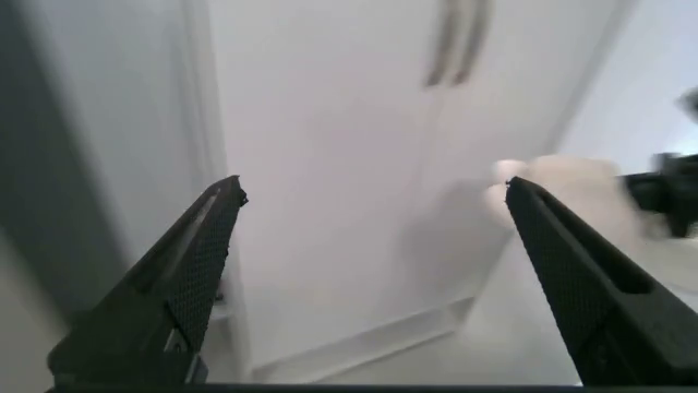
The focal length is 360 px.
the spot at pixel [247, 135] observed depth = 419 mm
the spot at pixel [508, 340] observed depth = 887 mm
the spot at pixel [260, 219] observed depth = 505 mm
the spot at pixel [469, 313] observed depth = 926 mm
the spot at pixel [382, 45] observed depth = 422 mm
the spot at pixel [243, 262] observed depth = 544 mm
